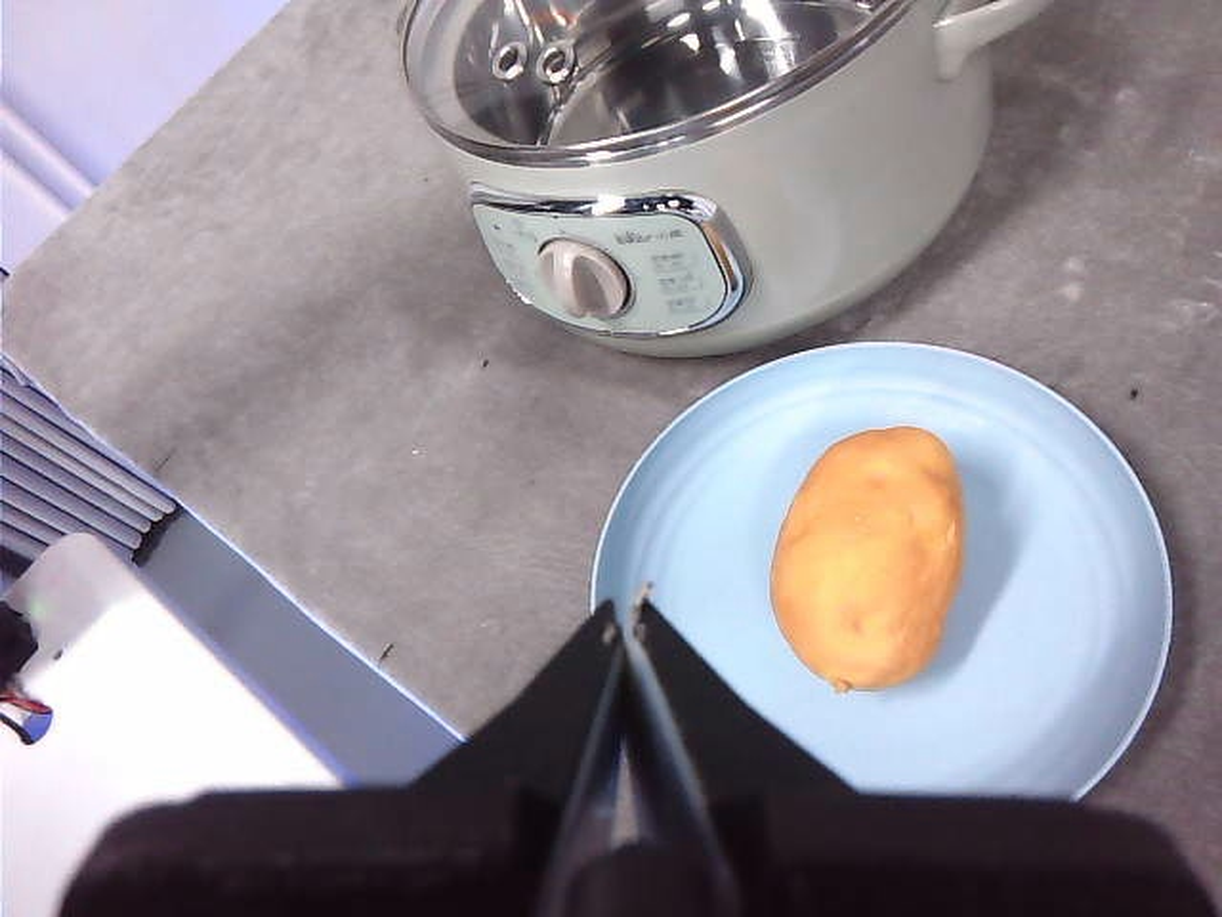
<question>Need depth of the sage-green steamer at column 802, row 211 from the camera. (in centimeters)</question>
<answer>It's about 32.5 cm away.</answer>
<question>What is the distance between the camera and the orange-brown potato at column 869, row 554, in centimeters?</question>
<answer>Its depth is about 27.6 cm.</answer>
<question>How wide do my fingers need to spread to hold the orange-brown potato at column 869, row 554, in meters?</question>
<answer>Around 0.063 m across.</answer>
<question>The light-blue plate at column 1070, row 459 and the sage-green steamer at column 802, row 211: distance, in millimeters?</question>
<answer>Approximately 134 mm.</answer>
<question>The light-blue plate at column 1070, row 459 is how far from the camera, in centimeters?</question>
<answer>Roughly 31.6 cm from the viewpoint.</answer>
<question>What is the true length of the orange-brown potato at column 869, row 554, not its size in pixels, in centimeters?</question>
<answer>Looks like 9.0 cm.</answer>
